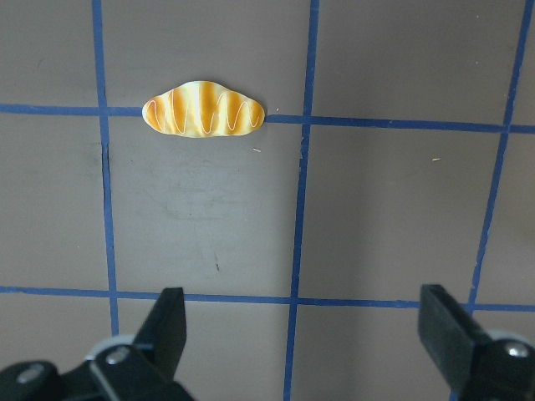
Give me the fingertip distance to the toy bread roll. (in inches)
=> 12.1 inches
